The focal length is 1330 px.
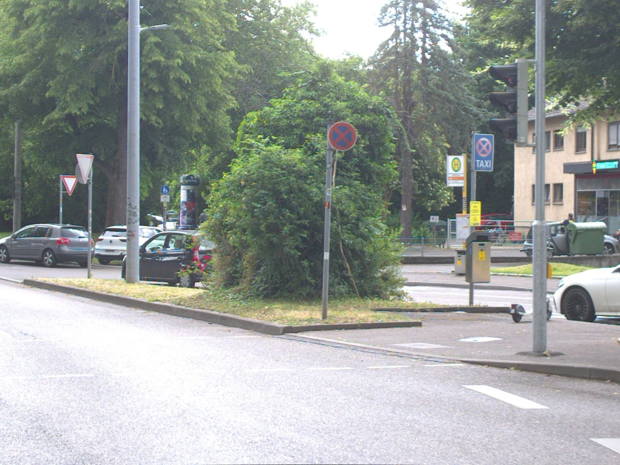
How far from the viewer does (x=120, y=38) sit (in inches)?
2025

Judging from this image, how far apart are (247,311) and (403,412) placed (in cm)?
1043

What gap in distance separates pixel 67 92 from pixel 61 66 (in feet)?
8.18

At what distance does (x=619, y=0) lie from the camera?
15.2 m

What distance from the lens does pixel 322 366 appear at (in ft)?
47.7

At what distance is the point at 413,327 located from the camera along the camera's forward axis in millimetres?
18974

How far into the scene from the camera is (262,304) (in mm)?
21760

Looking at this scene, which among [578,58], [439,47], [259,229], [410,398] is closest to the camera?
[410,398]

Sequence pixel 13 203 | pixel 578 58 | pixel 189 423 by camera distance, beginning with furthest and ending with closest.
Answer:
pixel 13 203, pixel 578 58, pixel 189 423

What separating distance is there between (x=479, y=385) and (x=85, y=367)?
4.17 m

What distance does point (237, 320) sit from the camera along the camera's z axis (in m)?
20.3

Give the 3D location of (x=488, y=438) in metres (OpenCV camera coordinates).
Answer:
(1.29, 1.49, 9.65)

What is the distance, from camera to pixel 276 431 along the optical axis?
975 centimetres

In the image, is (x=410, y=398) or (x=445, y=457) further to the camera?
(x=410, y=398)

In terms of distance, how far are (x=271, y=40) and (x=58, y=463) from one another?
59060mm

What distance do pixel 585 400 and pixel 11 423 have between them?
5046mm

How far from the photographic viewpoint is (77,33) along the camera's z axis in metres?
51.8

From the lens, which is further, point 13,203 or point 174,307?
point 13,203

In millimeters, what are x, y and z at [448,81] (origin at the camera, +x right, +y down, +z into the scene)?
(6090, -6615, 58577)

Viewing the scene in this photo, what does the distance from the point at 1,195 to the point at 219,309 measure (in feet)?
183

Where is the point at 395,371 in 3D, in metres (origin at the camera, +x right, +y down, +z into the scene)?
(0.91, 1.46, 14.09)

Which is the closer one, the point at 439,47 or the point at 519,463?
the point at 519,463

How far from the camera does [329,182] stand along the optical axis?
22649 mm
